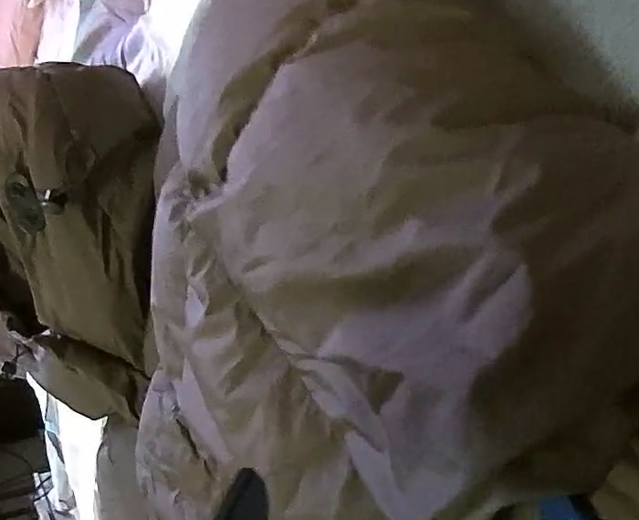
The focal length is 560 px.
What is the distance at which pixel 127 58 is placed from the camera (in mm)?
468

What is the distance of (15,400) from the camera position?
1896mm

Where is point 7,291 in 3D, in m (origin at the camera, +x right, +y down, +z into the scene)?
(-0.314, 0.020, 0.499)

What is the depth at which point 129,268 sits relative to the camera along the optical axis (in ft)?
1.263

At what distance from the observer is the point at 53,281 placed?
385 mm

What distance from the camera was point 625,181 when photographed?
3.91 inches

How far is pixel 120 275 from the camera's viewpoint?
0.386 m

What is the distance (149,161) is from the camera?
380 mm

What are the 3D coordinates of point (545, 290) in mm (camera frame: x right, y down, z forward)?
(40, 5, 93)

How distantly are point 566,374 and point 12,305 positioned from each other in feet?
1.736

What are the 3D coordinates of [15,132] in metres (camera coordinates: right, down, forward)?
(-0.224, -0.098, 0.360)

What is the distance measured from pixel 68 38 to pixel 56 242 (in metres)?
0.547

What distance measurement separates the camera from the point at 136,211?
0.378 meters

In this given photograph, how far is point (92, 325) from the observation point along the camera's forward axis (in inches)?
15.72
